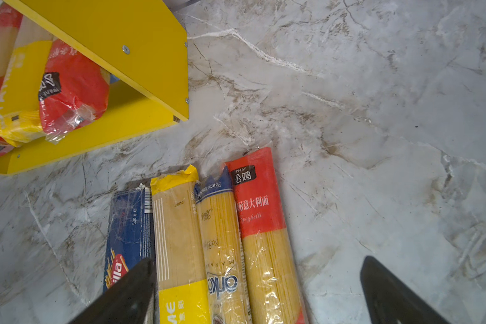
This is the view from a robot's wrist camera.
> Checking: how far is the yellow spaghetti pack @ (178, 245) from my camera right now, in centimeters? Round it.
30
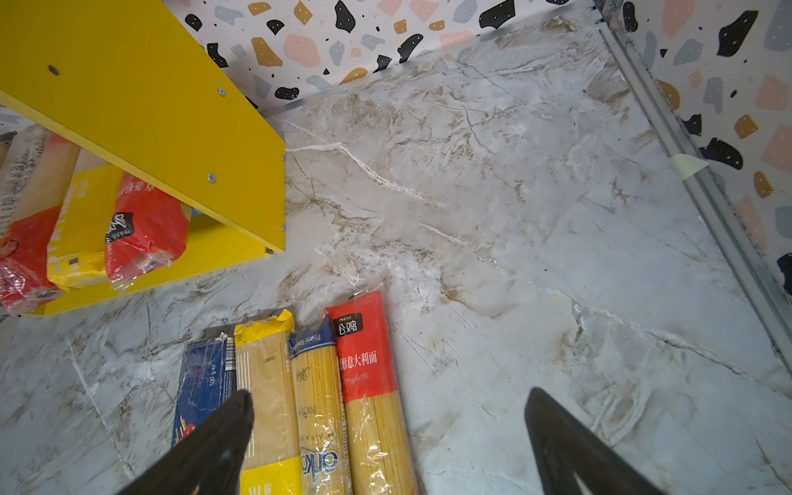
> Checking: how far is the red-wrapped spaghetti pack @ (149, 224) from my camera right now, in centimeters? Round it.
26
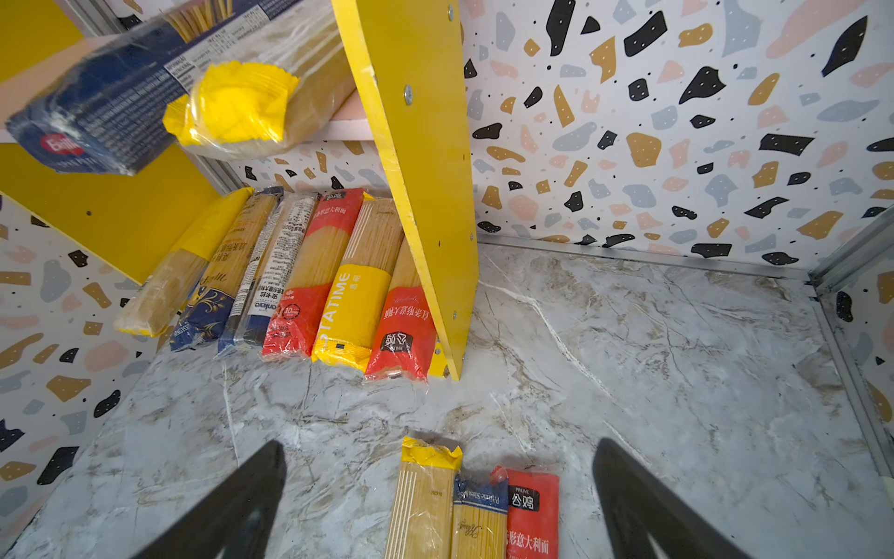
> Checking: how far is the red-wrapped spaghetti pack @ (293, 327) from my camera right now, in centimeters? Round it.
38
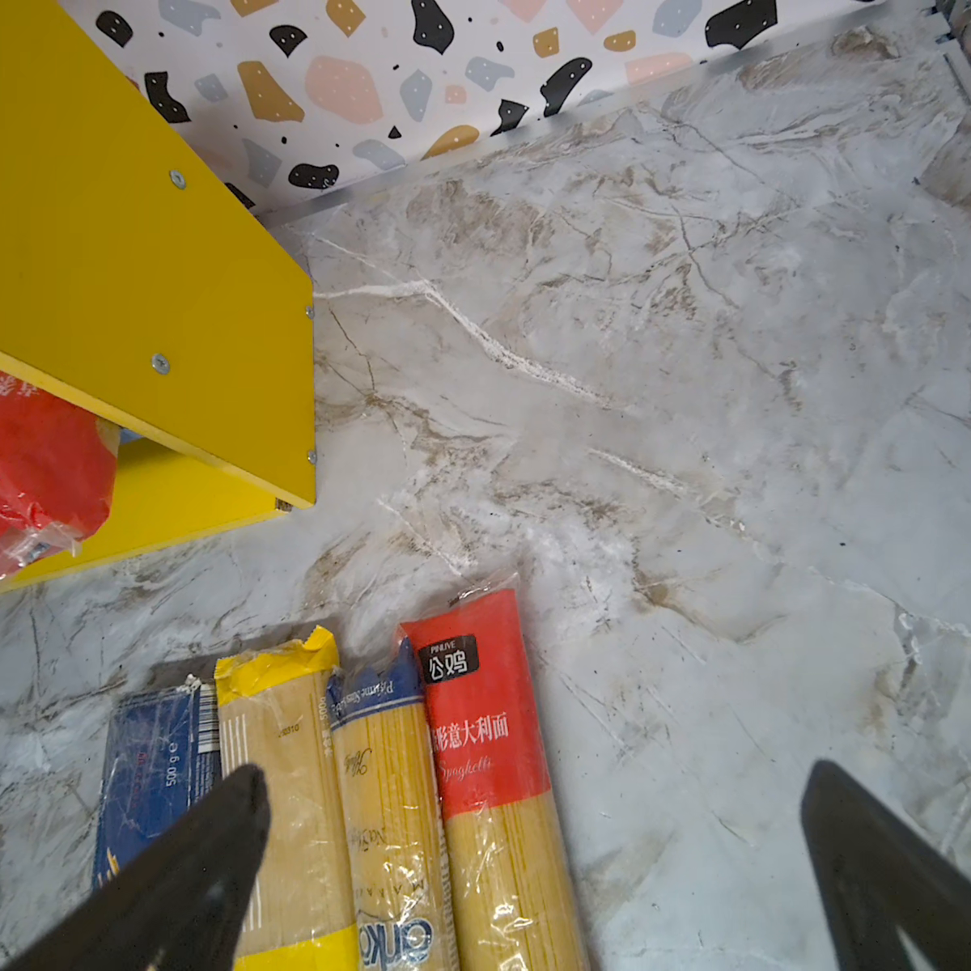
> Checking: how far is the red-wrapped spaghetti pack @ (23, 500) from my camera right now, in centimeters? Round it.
24
